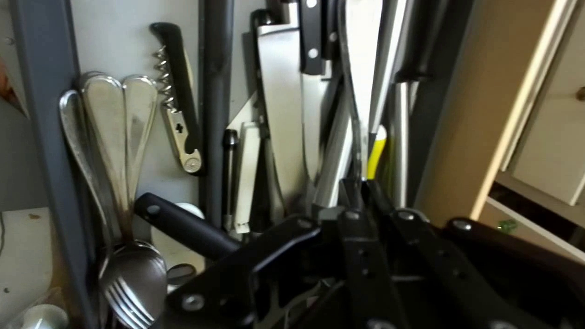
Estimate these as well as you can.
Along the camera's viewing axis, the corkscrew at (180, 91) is 26.7 centimetres out.
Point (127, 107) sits 26.0 centimetres from the camera.
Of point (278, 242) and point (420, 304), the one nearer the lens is point (420, 304).
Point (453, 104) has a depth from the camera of 35.1 centimetres.
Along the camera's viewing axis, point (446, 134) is 36.2 centimetres out.
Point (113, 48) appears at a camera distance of 24.7 centimetres.
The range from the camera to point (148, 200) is 28.7 centimetres.
